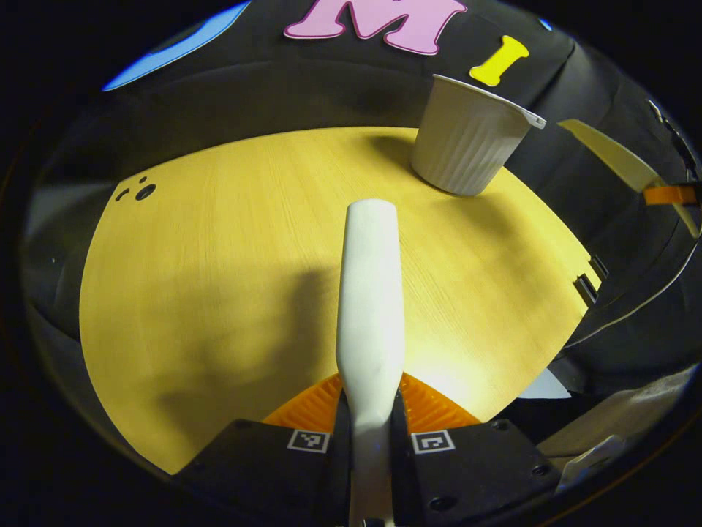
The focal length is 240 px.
Where along the depth axis is the spot at pixel (549, 160), counting from the camera? [cm]
Answer:
35.4
What margin of depth does the bin at (467, 146) have over the spot at pixel (289, 365)? [cm]
Answer:
6.5
Of the spot at pixel (458, 331) and the spot at pixel (498, 261), which one is farther from the camera?
Answer:
spot at pixel (498, 261)
Give a pixel on the yellow desktop, and its distance along the optical axis in cm.
Answer:
(229, 278), 22.1 cm
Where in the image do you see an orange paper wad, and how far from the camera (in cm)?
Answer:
no orange paper wad visible
